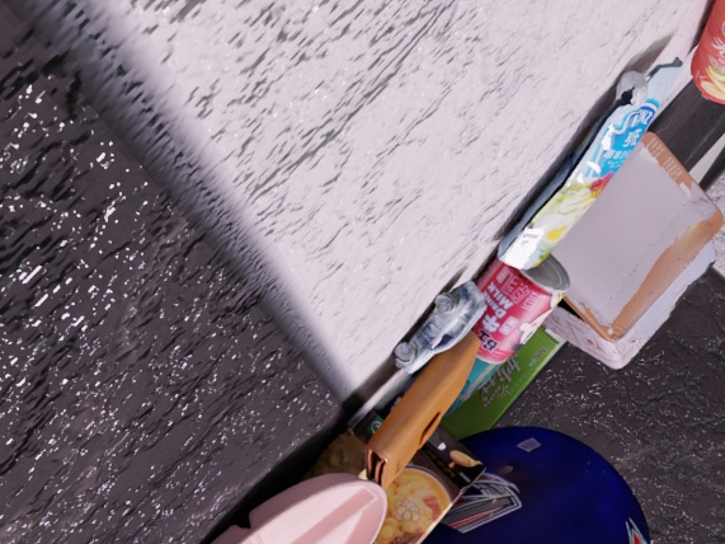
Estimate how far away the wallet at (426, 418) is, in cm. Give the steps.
Endpoints: (475, 332), (370, 480)
Physical span ≈ 15.2 cm
Span in pixels = sqrt((475 - 370)^2 + (480 - 332)^2) = 181 px
Focal length ≈ 1170 px
Depth = focal length * physical span / span in pixels = 1170 * 15.2 / 181 = 98.3 cm
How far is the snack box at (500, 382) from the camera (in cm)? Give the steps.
Endpoints: (454, 436), (559, 339)
Physical span ≈ 16.8 cm
Span in pixels = sqrt((559 - 454)^2 + (436 - 339)^2) = 143 px
Depth = focal length * physical span / span in pixels = 1170 * 16.8 / 143 = 137.5 cm
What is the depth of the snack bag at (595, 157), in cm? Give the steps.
Endpoints: (672, 59), (519, 270)
Physical span ≈ 20.4 cm
Span in pixels = sqrt((672 - 519)^2 + (270 - 59)^2) = 261 px
Depth = focal length * physical span / span in pixels = 1170 * 20.4 / 261 = 91.4 cm
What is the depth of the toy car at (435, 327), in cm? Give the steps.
Endpoints: (476, 285), (405, 372)
Physical span ≈ 8.9 cm
Span in pixels = sqrt((476 - 405)^2 + (372 - 285)^2) = 112 px
Depth = focal length * physical span / span in pixels = 1170 * 8.9 / 112 = 93.0 cm
